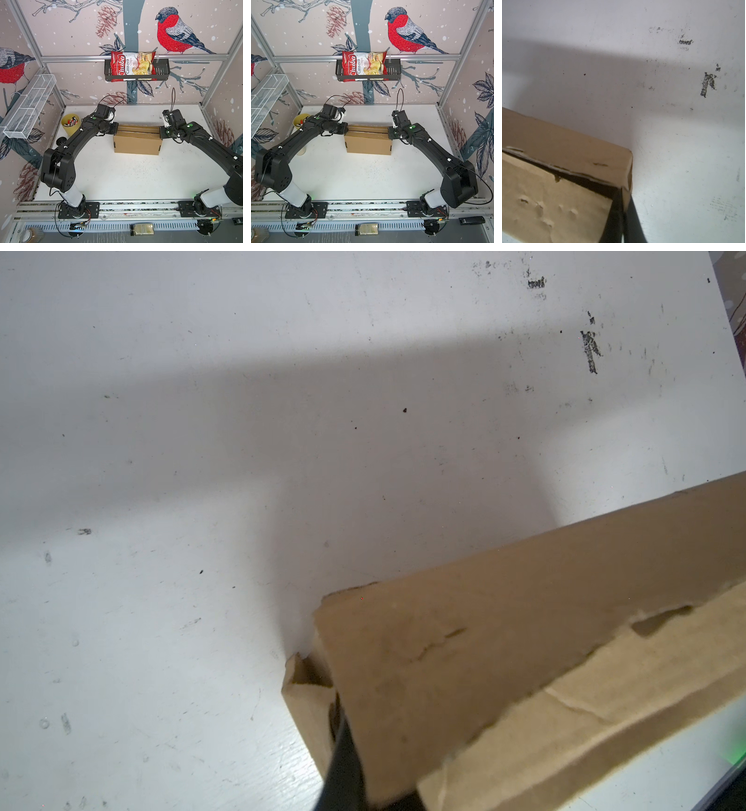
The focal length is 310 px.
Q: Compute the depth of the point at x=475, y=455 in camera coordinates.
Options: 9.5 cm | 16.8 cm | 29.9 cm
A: 29.9 cm
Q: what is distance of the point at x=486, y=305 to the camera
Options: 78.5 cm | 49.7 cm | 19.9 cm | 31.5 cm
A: 31.5 cm
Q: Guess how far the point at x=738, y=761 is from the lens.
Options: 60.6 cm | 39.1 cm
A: 39.1 cm
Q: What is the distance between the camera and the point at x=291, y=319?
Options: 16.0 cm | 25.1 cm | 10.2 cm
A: 25.1 cm
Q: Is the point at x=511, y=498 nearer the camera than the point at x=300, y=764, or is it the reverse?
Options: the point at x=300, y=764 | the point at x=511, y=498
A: the point at x=300, y=764
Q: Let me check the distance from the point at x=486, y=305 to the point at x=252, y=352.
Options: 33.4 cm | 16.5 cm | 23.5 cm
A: 23.5 cm
